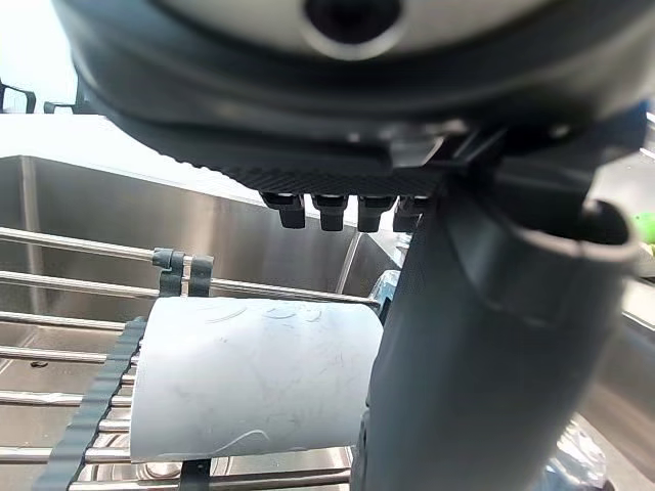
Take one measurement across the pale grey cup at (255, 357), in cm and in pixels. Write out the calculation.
True span ≈ 7.5 cm
Edges: (255, 299), (255, 454)
Span in the image = 454 − 299 = 155 px
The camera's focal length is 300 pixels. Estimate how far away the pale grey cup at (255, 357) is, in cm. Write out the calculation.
Distance from the camera = focal length × true span ÷ span in the image = 300 × 7.5 ÷ 155 = 14.5 cm
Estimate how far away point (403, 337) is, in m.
0.068
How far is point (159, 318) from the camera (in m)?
0.146
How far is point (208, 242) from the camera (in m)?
0.383
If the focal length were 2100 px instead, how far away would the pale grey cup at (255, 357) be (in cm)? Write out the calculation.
Distance from the camera = focal length × true span ÷ span in the image = 2100 × 7.5 ÷ 155 = 101.6 cm
